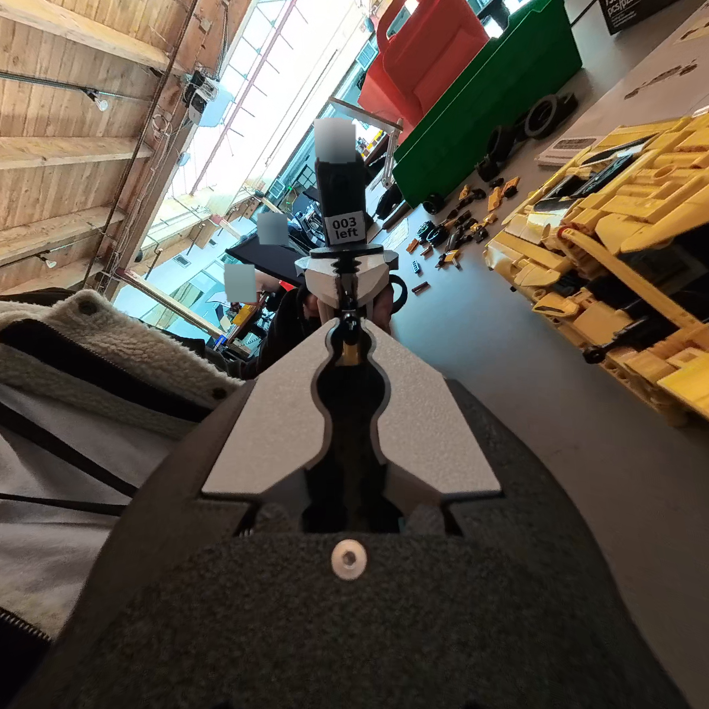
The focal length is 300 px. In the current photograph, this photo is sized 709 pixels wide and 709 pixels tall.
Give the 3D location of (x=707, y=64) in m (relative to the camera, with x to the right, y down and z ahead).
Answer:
(0.271, -0.222, 0.228)

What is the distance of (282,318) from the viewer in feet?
1.211

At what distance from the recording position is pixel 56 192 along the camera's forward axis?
378.2 centimetres

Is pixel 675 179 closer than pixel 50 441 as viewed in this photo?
Yes

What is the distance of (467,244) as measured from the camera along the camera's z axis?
1.206 ft

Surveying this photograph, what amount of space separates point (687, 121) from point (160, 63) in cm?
525.4

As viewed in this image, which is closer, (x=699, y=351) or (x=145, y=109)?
(x=699, y=351)

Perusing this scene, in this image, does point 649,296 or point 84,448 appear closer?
point 649,296

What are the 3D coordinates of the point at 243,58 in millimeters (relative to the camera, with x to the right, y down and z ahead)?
(-1673, -4472, 4515)

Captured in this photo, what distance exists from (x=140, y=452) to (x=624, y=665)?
0.331 meters

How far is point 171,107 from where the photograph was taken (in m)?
4.047

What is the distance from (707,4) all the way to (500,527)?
0.508 m

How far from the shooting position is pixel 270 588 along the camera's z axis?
1.83 inches

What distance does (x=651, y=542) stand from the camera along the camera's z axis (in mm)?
111

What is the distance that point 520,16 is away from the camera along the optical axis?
49.1 cm

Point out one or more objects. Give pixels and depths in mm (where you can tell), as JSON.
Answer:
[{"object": "green bin", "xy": [492, 123]}, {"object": "red bin", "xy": [422, 62], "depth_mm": 842}]

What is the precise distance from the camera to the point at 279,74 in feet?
16.232

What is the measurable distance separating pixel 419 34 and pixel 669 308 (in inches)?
43.86
